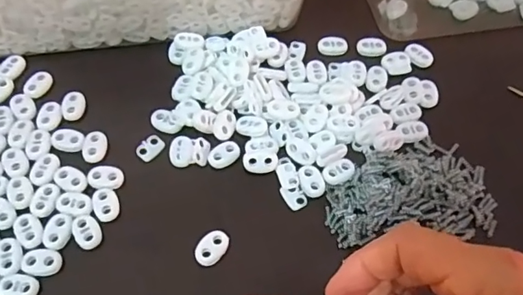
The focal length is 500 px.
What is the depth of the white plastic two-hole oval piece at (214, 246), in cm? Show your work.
Endpoints: (225, 232), (198, 263)
True size ≈ 2.4 cm
Size in the image = √((225 − 198)² + (263 − 232)²) = 41 px
Distance = focal length × true size ÷ size in the image = 500 × 2.4 ÷ 41 = 29.3 cm
